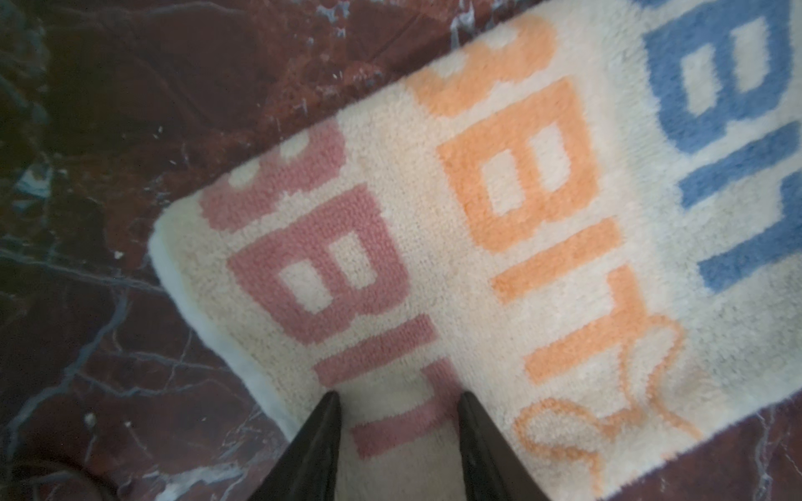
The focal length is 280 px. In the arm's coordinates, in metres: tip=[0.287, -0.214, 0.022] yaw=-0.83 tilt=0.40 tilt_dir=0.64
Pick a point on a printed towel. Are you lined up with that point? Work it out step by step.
Printed towel: at (527, 234)
Where the gripper would land: (397, 412)
Error right in the image: about 0.038 m
Error up in the image: about 0.056 m
Image right, in the arm's axes = (cos(yaw), sin(yaw)) = (cos(-0.83), sin(-0.83)) = (0.675, -0.738)
Image up, in the arm's axes = (-sin(yaw), cos(yaw)) = (0.738, 0.675)
Move = error right * image right + error up * image up = 0.038 * (0.675, -0.738) + 0.056 * (0.738, 0.675) = (0.067, 0.010) m
Goal = tip + move = (0.287, -0.214) + (0.067, 0.010) = (0.354, -0.204) m
Length of the move = sqrt(0.067^2 + 0.010^2) = 0.068 m
Lined up (within 0.02 m)? 0.068 >= 0.02, so no
